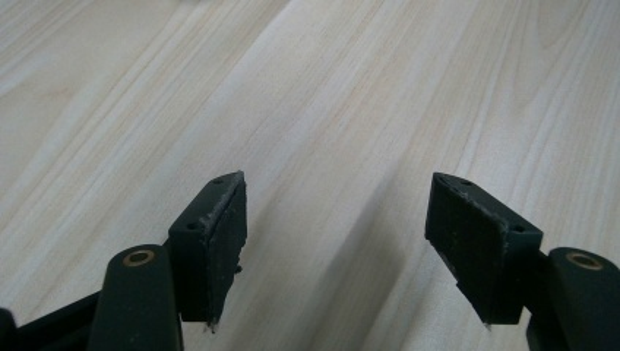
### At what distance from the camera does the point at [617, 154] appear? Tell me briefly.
It's roughly 13.9 centimeters from the lens.

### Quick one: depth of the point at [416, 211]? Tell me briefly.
12.6 centimeters from the camera.

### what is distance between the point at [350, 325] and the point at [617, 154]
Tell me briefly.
Looks like 14.0 centimeters.

